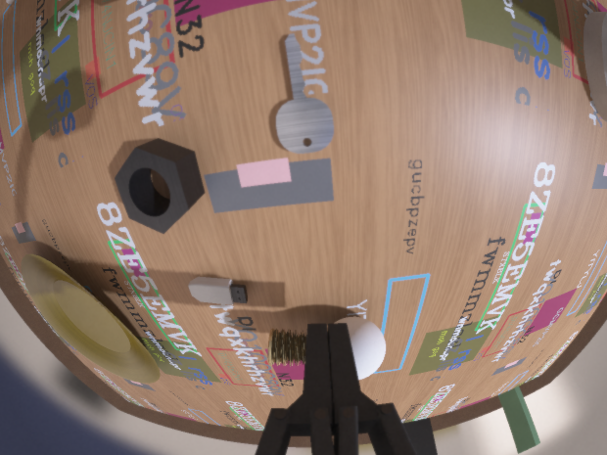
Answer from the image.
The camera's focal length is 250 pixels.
Prompt: State how much farther from the camera the plate @ 86,322 is than the key @ 303,112. In centimetres, please.
Response: 9.8

Prompt: What distance separates the spot at 531,190 from the camera? In centimetres, please.
Response: 11.0

Prompt: In this picture, how far from the camera is the nut @ 144,191? In centimetres, please.
Response: 11.1

Prompt: the camera and the plug @ 217,291 less than 11 centimetres apart? Write 1 for yes and 0 for no.
Response: 0

Prompt: i need the depth for the spot at 53,246
In centimetres, please.
Response: 14.7

Prompt: How much more depth does the spot at 178,283 have than the bulb @ 360,339? In centimetres, please.
Response: 2.2

